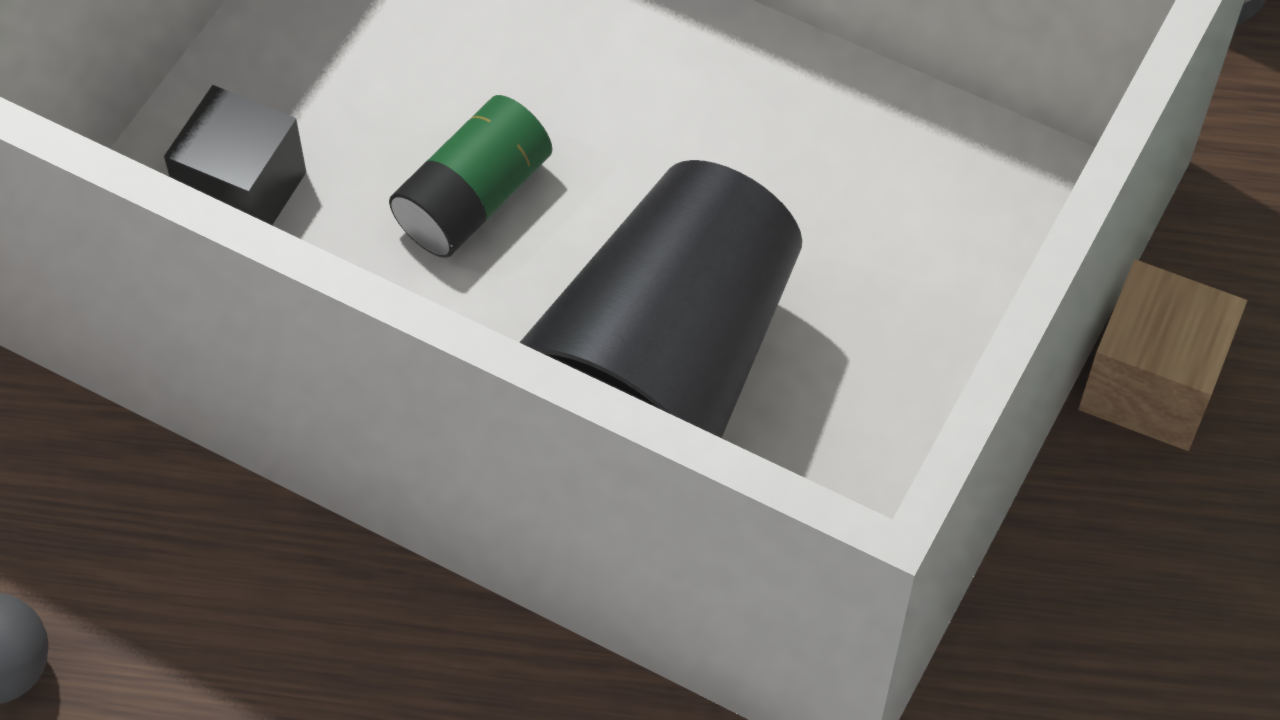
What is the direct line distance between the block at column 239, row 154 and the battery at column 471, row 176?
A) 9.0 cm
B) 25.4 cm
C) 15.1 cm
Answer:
A
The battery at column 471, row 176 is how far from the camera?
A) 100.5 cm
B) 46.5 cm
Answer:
A
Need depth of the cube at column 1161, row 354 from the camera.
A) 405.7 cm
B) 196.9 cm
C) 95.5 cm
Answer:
C
